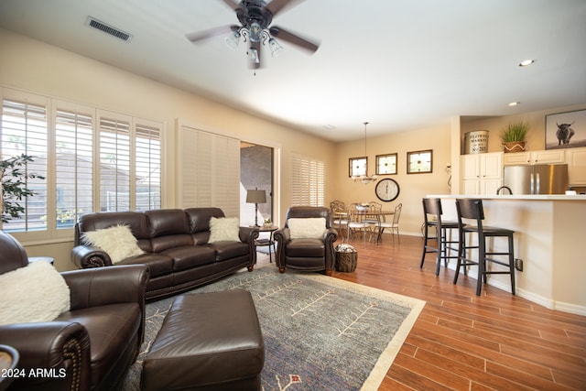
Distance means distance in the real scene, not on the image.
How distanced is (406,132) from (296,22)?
5295 mm

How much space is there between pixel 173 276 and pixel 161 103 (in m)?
2.71

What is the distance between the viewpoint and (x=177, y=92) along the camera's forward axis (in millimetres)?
3799

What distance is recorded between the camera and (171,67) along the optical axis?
314 cm

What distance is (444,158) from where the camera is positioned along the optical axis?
5.99 metres

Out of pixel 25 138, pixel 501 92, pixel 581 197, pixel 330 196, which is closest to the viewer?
pixel 581 197

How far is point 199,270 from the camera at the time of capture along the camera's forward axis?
110 inches

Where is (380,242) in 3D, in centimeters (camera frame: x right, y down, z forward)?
(210, 112, 550)

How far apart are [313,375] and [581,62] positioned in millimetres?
4914

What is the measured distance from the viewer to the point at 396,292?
270 cm

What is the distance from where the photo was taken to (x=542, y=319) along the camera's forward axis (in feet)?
6.94

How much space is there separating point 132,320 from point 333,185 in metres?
6.98

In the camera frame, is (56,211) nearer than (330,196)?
Yes

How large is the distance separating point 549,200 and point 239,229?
3.73 m

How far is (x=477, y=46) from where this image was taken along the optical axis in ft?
8.79

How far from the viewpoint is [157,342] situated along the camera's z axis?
1.17 metres

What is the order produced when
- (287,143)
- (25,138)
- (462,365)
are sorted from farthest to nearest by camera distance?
(287,143) > (25,138) > (462,365)

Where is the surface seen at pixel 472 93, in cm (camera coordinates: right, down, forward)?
(311, -176, 396)

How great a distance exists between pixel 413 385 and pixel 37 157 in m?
4.09

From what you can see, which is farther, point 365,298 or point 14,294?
point 365,298

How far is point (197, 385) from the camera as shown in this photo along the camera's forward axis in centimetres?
109

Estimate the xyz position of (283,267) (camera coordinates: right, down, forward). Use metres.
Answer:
(-0.14, 1.06, 3.34)

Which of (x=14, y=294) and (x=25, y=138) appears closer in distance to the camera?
(x=14, y=294)
